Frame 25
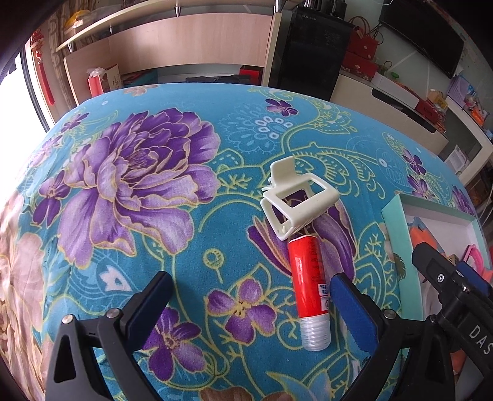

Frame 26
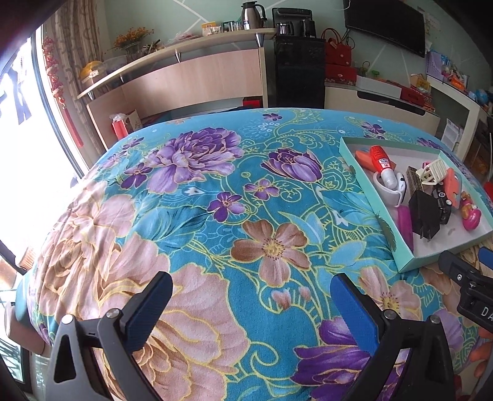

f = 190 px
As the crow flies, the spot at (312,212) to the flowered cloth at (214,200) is 11.9 cm.
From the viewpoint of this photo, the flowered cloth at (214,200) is 23.3 cm away.
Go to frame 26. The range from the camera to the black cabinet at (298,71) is 94.2 cm.
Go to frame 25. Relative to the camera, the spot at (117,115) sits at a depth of 20.2 cm.
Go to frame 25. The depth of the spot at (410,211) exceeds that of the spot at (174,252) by 3.5 cm.
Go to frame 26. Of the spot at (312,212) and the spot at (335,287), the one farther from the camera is the spot at (312,212).
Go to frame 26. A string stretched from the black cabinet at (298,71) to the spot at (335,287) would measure 133.4 cm.
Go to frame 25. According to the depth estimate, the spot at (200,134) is 18.4 cm from the camera.
